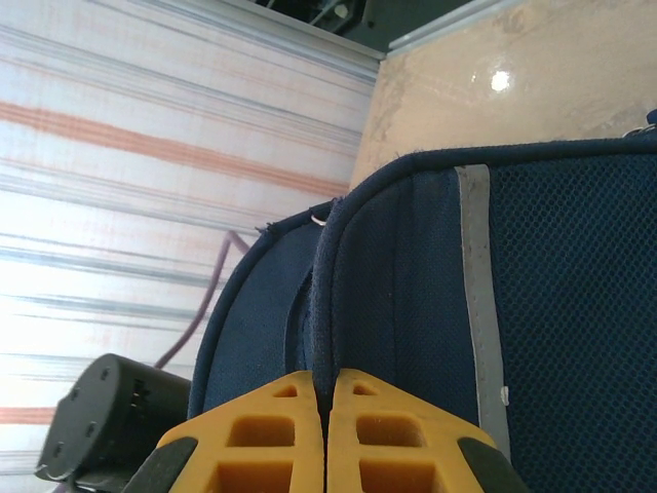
### How do pixel (95, 47) and pixel (408, 279) compare, which is closer to the camera?
pixel (408, 279)

### From the camera's point of view, is pixel (340, 377) or pixel (618, 103) farther away?
pixel (618, 103)

### How far is pixel (634, 252) from me, looking through this camera?
10.8 cm

### So how far away from us is pixel (114, 389) in this picture?
18.3 cm

### I need to know if pixel (343, 313) is closer than 20 cm to the camera.
yep

### Give an estimate of the distance between pixel (95, 47) and pixel (408, 279).
70.0 cm

